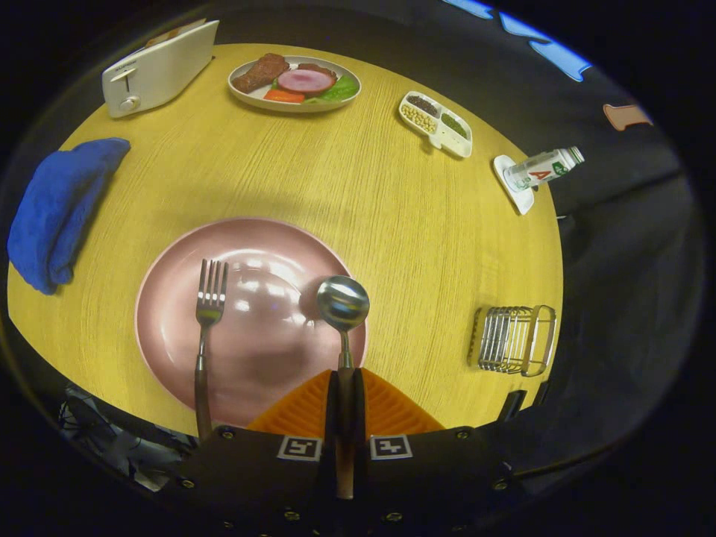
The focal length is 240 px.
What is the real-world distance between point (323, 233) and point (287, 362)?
0.517 ft

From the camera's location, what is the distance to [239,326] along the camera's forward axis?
19.9cm

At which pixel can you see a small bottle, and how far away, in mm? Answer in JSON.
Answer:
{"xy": [541, 169], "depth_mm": 358}

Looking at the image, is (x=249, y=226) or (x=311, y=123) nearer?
(x=249, y=226)

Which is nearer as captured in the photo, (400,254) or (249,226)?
(249,226)

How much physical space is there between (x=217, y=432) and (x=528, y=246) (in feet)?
1.913

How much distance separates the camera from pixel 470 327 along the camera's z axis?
0.326 metres

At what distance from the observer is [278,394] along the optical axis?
0.197 metres

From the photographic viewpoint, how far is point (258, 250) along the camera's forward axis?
0.700ft

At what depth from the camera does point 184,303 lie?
0.179 m

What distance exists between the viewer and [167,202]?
193 mm

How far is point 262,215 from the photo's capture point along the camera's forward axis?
0.775ft

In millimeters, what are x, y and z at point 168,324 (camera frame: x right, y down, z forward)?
(-172, 57, 168)

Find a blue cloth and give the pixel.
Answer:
(62, 209)

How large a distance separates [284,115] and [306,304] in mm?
296

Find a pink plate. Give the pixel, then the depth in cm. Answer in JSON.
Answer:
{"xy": [165, 313], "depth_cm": 16.8}

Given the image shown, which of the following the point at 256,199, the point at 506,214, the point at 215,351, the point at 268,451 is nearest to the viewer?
the point at 268,451

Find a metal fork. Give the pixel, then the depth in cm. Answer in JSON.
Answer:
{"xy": [206, 335], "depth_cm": 18.2}

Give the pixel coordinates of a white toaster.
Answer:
(157, 71)

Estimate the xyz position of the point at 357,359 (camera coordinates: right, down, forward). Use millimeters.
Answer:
(0, 97, 214)

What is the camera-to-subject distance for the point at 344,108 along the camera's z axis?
0.316 metres

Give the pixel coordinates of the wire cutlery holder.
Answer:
(514, 340)

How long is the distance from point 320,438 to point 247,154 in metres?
0.307
